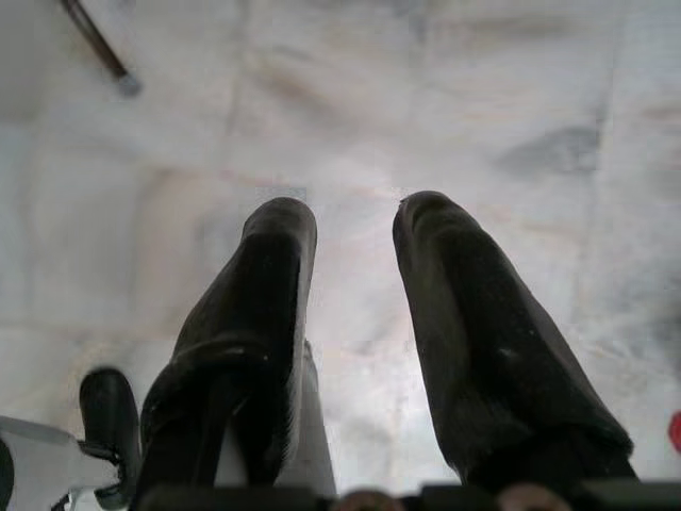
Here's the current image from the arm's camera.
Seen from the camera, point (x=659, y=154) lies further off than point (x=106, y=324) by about 11.4 centimetres.
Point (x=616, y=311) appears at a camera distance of 72.6 centimetres.
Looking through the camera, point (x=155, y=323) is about 64.0 centimetres away.
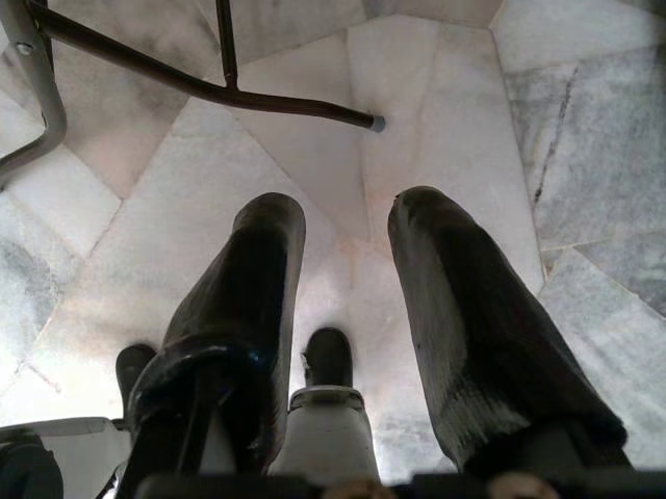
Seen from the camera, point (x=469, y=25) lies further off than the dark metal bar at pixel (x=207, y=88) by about 18.2 centimetres.
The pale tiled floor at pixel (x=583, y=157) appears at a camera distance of 67.7 centimetres.
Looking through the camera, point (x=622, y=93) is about 68.0 centimetres away.
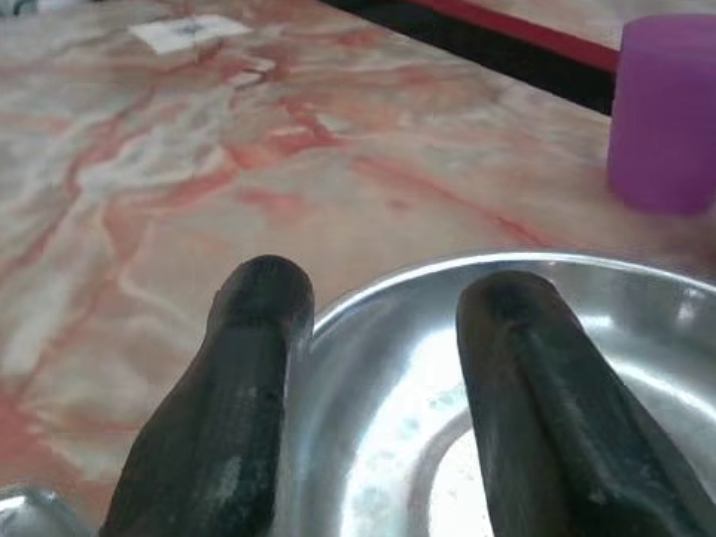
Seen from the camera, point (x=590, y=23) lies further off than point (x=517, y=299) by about 44.3 centimetres.
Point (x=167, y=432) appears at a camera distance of 6.2 centimetres.
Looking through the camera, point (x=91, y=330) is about 24.9 centimetres away.
